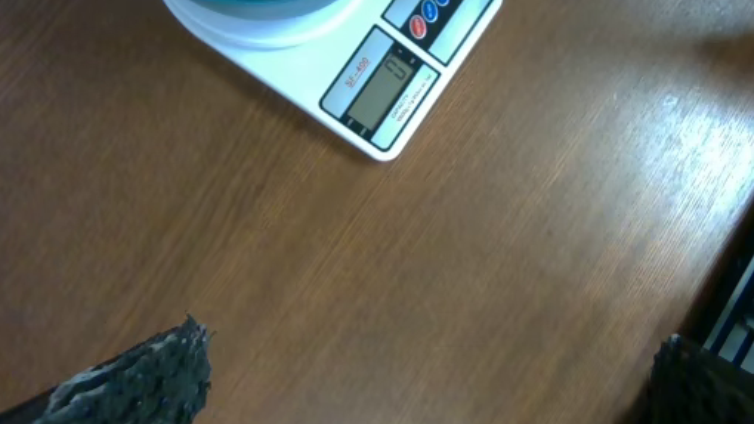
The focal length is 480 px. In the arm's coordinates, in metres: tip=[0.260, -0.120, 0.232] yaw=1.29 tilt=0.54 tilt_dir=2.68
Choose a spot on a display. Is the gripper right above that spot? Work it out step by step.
Display: at (394, 74)
Going straight down, the gripper lands at: (400, 261)
Error right in the image ≈ -0.006 m
Error up in the image ≈ 0.127 m
Image right, in the arm's axes = (cos(yaw), sin(yaw)) = (cos(1.29), sin(1.29)) = (0.277, 0.961)
Image up, in the arm's axes = (-sin(yaw), cos(yaw)) = (-0.961, 0.277)
Move = error right × image right + error up × image up = -0.006 × (0.277, 0.961) + 0.127 × (-0.961, 0.277) = (-0.124, 0.029) m
Target = tip + move = (0.260, -0.120) + (-0.124, 0.029) = (0.136, -0.091) m
Distance to move = √((-0.124)² + 0.029²) = 0.127 m
Lined up (within 0.02 m)? 0.127 ≥ 0.02, so no
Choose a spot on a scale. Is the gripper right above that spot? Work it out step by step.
Scale: at (359, 59)
Going straight down, the gripper lands at: (400, 261)
Error right in the image ≈ -0.030 m
Error up in the image ≈ 0.135 m
Image right, in the arm's axes = (cos(yaw), sin(yaw)) = (cos(1.29), sin(1.29)) = (0.277, 0.961)
Image up, in the arm's axes = (-sin(yaw), cos(yaw)) = (-0.961, 0.277)
Move = error right × image right + error up × image up = -0.030 × (0.277, 0.961) + 0.135 × (-0.961, 0.277) = (-0.138, 0.009) m
Target = tip + move = (0.260, -0.120) + (-0.138, 0.009) = (0.122, -0.111) m
Distance to move = √((-0.138)² + 0.009²) = 0.138 m
Lined up (within 0.02 m)? 0.138 ≥ 0.02, so no
